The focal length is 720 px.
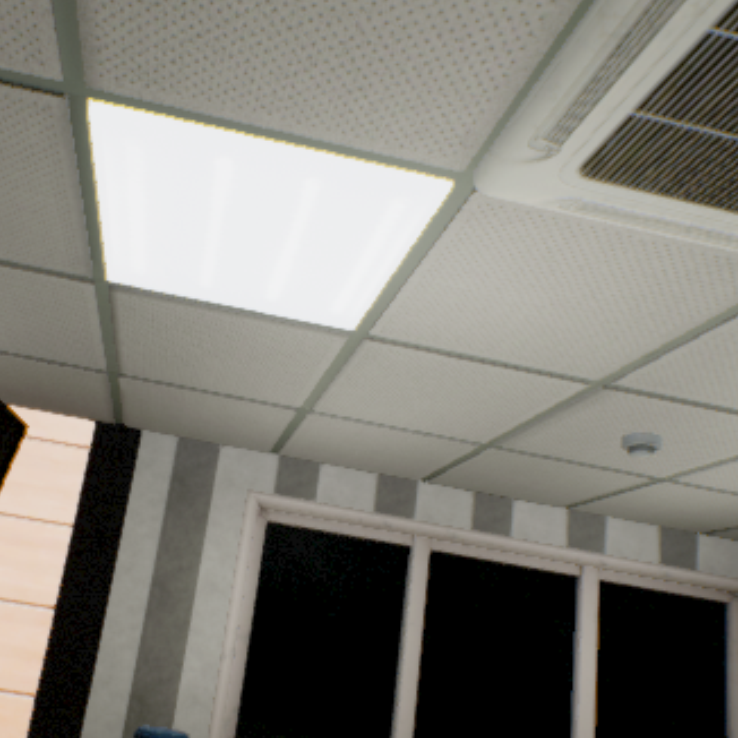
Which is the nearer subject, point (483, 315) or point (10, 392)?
point (483, 315)

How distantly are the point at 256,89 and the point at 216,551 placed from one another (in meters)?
3.23

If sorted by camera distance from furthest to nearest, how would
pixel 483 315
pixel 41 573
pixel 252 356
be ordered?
pixel 41 573 > pixel 252 356 > pixel 483 315

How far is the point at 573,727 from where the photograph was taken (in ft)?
15.7

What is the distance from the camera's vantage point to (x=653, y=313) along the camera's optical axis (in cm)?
254

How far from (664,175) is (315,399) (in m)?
2.10

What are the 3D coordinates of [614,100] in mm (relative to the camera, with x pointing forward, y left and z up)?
(1633, -470, 524)

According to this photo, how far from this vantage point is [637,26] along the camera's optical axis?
148 cm

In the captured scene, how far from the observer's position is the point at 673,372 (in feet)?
9.65

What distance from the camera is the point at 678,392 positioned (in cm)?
312

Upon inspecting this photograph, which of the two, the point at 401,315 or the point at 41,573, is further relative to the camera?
the point at 41,573

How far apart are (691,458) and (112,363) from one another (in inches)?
113

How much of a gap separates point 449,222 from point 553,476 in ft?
8.55

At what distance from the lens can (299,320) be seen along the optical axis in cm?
279

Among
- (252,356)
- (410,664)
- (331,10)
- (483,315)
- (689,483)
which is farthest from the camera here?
(410,664)

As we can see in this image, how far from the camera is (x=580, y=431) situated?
3641 millimetres

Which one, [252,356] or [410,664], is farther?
[410,664]

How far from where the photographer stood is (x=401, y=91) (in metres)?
1.71

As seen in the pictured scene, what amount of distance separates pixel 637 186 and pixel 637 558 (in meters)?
3.89

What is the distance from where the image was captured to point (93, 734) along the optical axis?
376 centimetres

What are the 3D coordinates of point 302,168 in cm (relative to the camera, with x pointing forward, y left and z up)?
(197, 19, 51)

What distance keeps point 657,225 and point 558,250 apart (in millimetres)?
287

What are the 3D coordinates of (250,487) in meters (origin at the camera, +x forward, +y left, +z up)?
(4.54, 0.78, -0.77)
